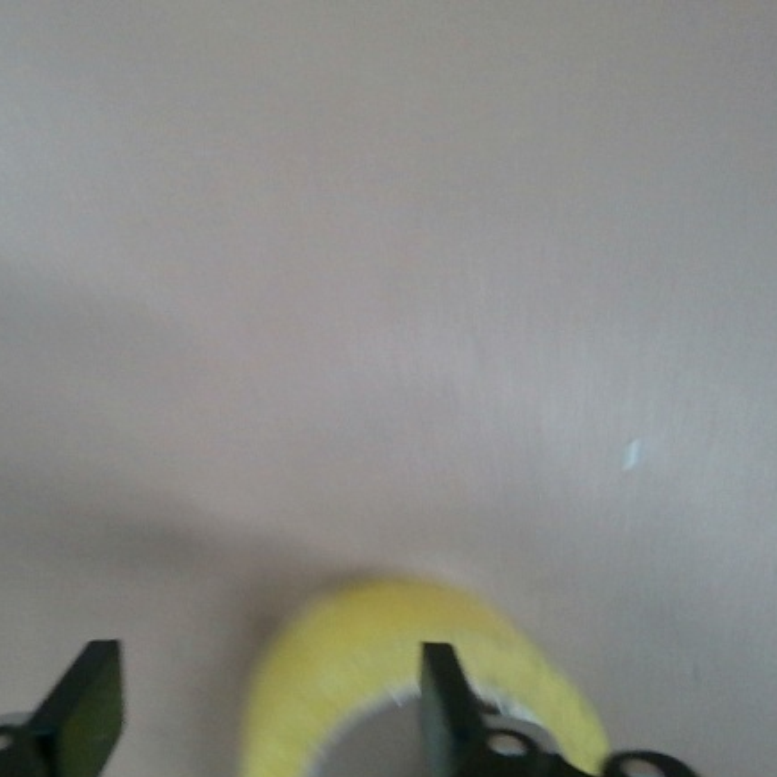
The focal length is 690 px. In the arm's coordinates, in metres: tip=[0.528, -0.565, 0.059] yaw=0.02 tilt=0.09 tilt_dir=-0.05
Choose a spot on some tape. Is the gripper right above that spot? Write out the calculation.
Tape: at (345, 656)
Going straight down, the gripper lands at: (264, 604)
Error right in the picture ~ 0.023 m
Error up in the picture ~ -0.005 m
Picture right, in the arm's axes = (cos(yaw), sin(yaw)) = (cos(0.02), sin(0.02)) = (1.000, 0.020)
Picture up, in the arm's axes = (-sin(yaw), cos(yaw)) = (-0.020, 1.000)
Move = error right * picture right + error up * picture up = 0.023 * (1.000, 0.020) + (-0.005) * (-0.020, 1.000) = (0.023, -0.005) m
Target = tip + move = (0.528, -0.565) + (0.023, -0.005) = (0.551, -0.570) m
Distance to move = sqrt(0.023**2 + (-0.005)**2) = 0.024 m
Lined up (within 0.02 m)? 0.024 >= 0.02, so no
